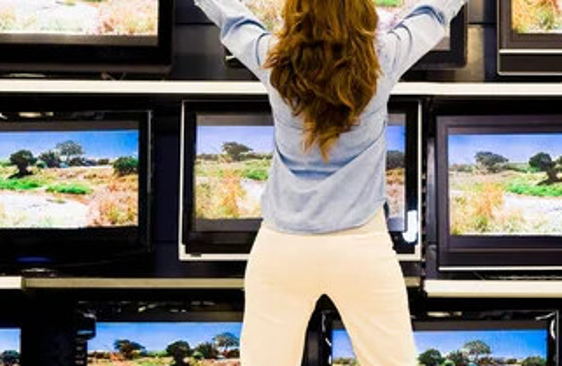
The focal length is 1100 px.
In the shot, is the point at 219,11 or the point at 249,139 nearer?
the point at 219,11

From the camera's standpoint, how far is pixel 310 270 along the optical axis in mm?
2461

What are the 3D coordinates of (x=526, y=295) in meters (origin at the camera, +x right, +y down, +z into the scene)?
(0.77, 0.35, 3.45)

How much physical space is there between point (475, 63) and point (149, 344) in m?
1.55

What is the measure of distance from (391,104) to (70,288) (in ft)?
3.98

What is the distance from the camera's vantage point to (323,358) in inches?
138

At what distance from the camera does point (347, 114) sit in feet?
8.14

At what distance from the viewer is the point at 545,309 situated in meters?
3.68

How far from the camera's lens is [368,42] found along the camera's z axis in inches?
98.2

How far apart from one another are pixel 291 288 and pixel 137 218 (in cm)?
124

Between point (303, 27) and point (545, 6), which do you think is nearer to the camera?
point (303, 27)

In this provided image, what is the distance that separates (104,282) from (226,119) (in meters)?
0.68

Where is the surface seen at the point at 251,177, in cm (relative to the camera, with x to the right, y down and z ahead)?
(-10, -2, 365)

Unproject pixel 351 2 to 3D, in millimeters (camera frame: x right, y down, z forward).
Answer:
(156, -402, 2491)

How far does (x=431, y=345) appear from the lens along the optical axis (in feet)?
11.5

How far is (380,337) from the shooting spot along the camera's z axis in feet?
8.08

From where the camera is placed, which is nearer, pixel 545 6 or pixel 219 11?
pixel 219 11

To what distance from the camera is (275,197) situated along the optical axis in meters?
2.55

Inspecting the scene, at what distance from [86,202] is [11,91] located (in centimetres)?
43

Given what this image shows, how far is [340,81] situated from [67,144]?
4.92ft

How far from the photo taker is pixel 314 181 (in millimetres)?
2521
